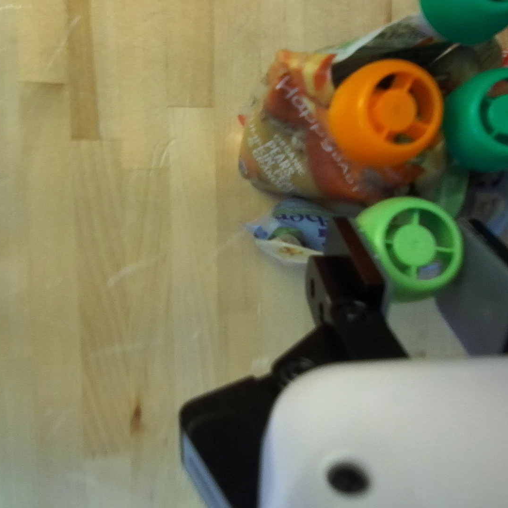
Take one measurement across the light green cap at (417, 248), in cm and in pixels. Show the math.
Physical span ≈ 3.1 cm
Endpoints: (393, 198), (438, 289)
Apparent span = sqrt((438 - 393)^2 + (289 - 198)^2) = 102 px
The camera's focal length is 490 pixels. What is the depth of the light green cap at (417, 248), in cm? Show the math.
Depth = focal length * physical span / apparent span = 490 * 3.1 / 102 = 14.9 cm
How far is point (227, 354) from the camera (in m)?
0.32
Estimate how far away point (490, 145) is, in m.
0.15
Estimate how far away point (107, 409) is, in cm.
30.7
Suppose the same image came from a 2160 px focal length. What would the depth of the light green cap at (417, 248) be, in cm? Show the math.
Depth = focal length * physical span / apparent span = 2160 * 3.1 / 102 = 65.6 cm
